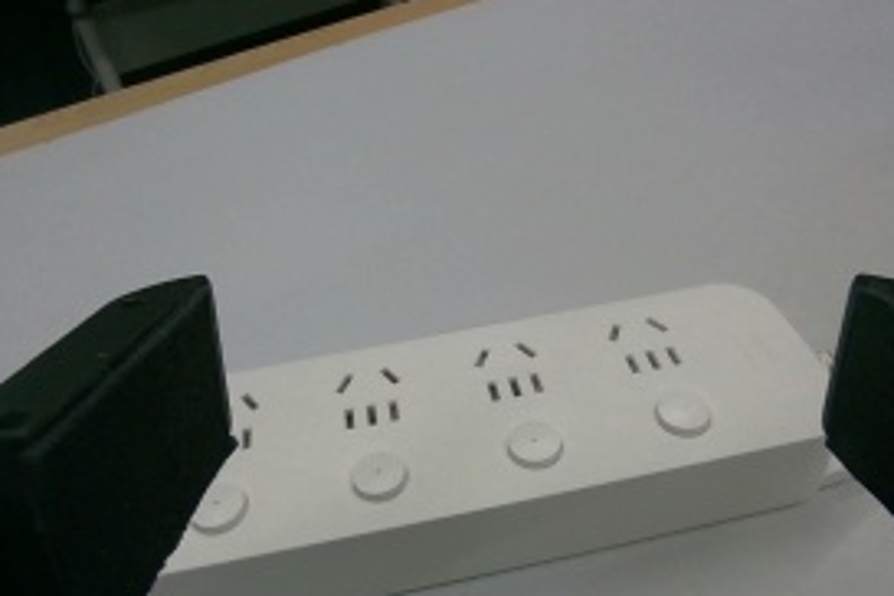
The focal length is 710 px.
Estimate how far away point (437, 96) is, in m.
0.437
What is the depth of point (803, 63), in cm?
43.3
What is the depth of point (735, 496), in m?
0.197
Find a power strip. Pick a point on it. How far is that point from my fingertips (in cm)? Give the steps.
Where the fingertips would meet: at (509, 310), depth ≈ 10.8 cm
Power strip: at (456, 456), depth ≈ 19.3 cm
Forward = object depth − fingertip depth = 19.3 − 10.8 = 8.5 cm
Right of the fingertips ≈ -1.1 cm
Down from the fingertips ≈ 3.6 cm
Straight-line distance = √(forward² + right² + down²) = √(8.5² + (-1.1)² + 3.6²) = 9.3 cm
